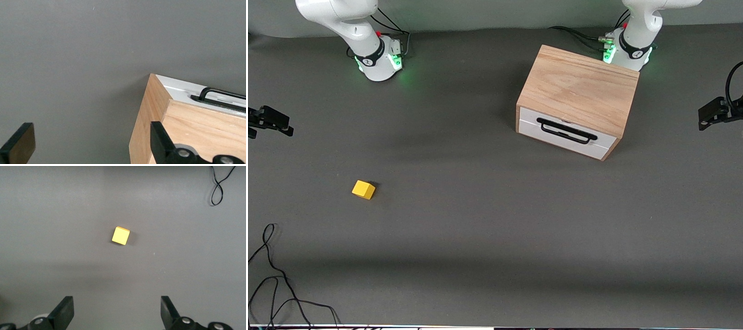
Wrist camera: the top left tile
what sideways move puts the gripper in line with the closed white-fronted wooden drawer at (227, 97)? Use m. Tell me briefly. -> Just about 0.299 meters to the right.
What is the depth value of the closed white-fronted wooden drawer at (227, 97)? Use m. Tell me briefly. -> I'd say 0.470 meters.
